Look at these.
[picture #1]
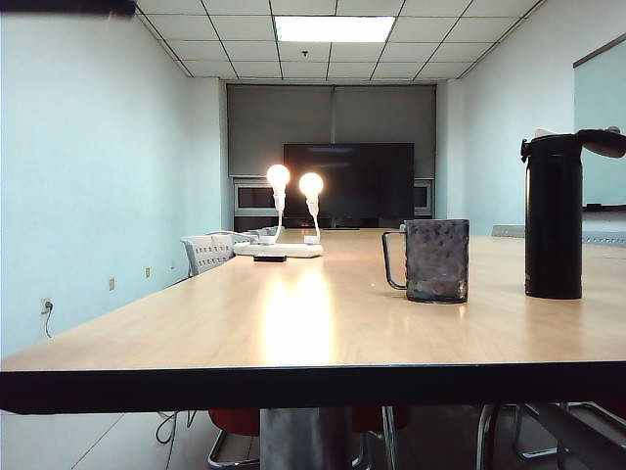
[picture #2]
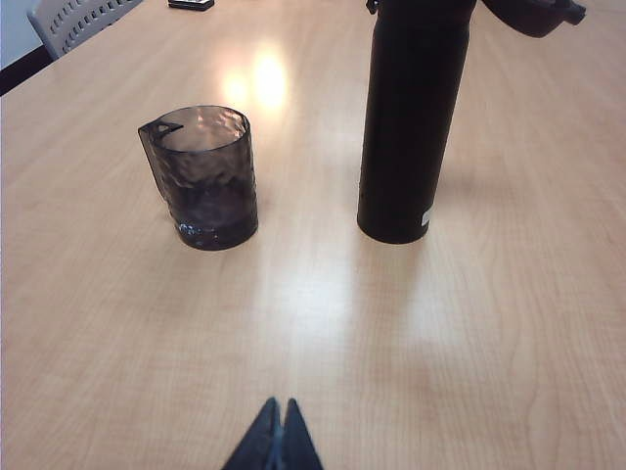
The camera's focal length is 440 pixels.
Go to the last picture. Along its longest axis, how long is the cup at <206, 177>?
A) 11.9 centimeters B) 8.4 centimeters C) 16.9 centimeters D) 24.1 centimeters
A) 11.9 centimeters
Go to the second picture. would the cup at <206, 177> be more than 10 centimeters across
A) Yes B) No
B) No
